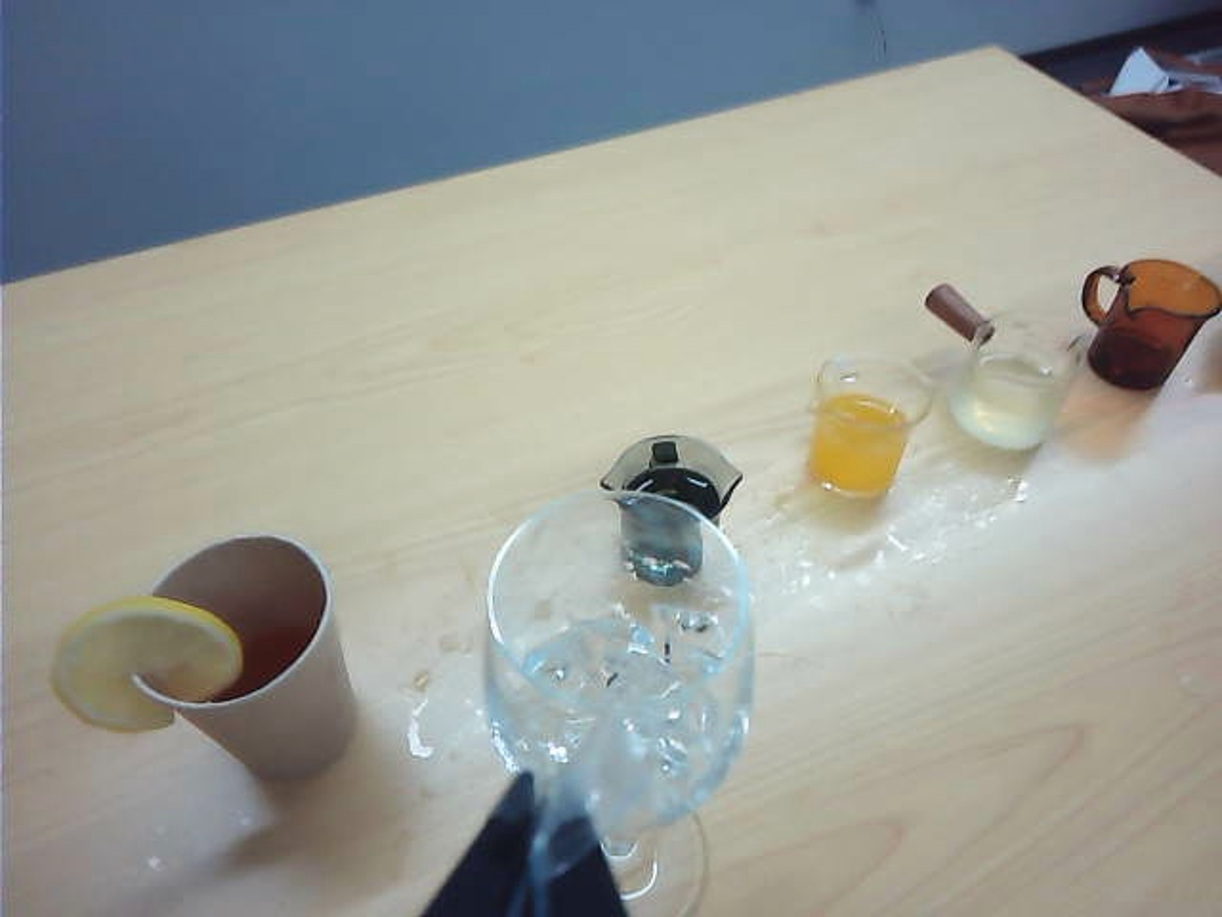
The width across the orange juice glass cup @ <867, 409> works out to 49 mm.
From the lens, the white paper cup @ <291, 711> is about 335 mm away.
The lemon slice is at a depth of 325 mm.
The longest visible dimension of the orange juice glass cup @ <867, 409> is 79 mm.
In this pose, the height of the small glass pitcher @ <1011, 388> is 43 mm.
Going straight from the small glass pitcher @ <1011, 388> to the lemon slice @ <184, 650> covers 433 mm.
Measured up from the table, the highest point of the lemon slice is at 114 mm.
